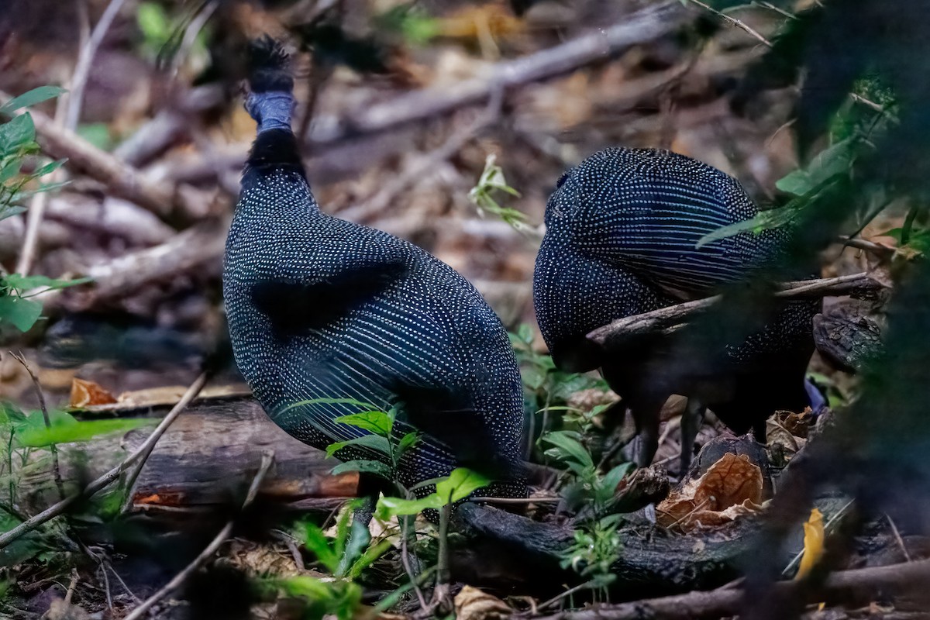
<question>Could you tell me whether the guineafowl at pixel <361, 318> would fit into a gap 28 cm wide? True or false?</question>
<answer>true</answer>
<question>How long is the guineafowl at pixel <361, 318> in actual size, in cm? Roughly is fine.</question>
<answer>roughly 44 cm</answer>
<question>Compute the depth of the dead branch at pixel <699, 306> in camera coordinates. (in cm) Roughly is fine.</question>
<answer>roughly 106 cm</answer>
